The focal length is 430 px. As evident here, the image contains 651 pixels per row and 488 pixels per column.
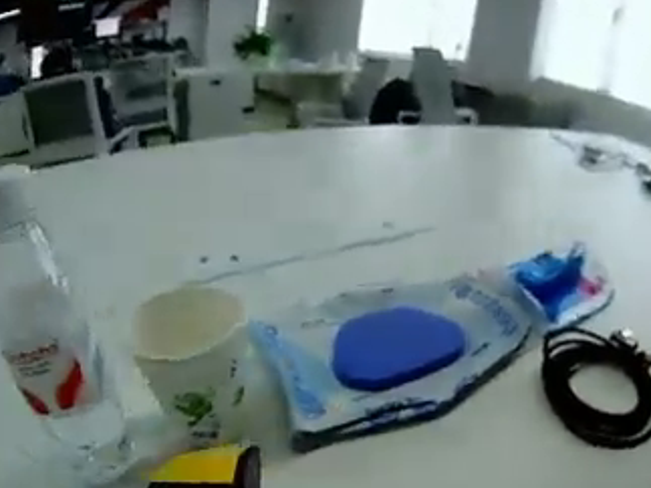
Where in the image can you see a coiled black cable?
(601, 386)

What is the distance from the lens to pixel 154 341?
9.12 inches

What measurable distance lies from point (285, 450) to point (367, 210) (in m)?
0.39

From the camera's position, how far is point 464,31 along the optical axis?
299.0 cm

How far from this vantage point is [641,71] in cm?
179.1

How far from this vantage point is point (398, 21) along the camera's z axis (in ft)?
12.12

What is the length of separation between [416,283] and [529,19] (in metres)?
2.83

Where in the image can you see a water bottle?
(45, 355)

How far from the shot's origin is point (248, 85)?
3.00 metres

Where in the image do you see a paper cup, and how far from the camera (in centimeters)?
(196, 357), 20.2 centimeters

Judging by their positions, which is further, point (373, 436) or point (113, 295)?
point (113, 295)

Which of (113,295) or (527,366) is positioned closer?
(527,366)

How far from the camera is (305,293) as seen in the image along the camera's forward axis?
0.40 meters

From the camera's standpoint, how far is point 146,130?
2701mm

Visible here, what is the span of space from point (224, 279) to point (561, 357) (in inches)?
12.42

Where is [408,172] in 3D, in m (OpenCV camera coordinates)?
(0.145, -0.128, 0.747)

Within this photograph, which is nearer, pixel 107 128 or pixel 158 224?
pixel 158 224

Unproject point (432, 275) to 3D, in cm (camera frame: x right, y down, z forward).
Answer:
(10.9, 3.2, 42.5)

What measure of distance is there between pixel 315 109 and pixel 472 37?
1.38 m

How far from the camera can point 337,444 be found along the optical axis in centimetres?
24.4
